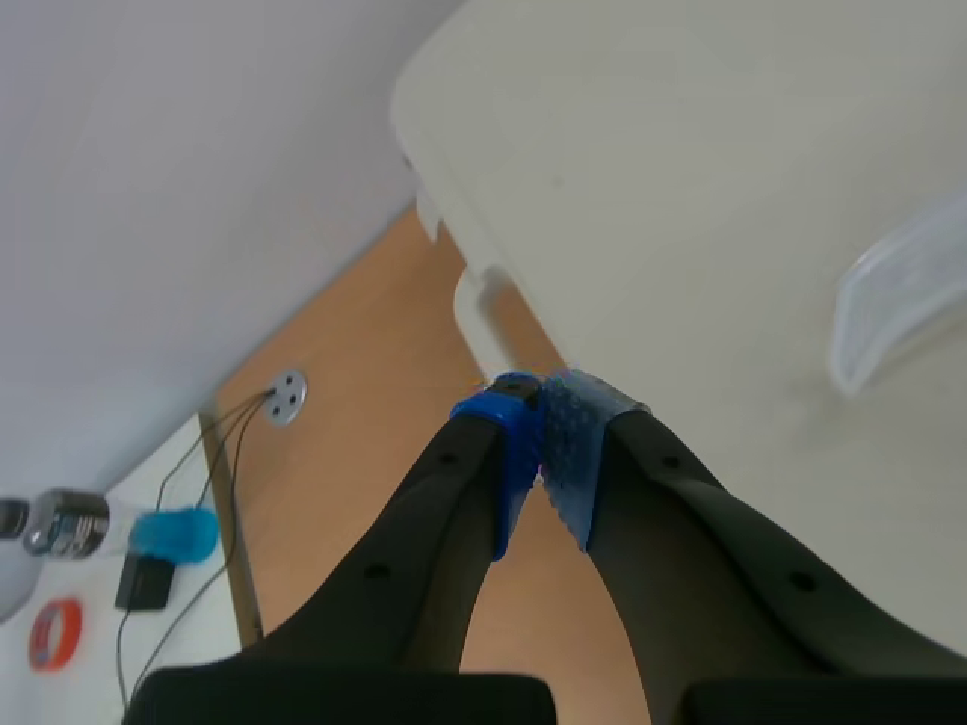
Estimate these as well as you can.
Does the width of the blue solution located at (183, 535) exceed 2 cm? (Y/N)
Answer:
Y
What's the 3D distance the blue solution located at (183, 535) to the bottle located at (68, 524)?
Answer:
13.7 cm
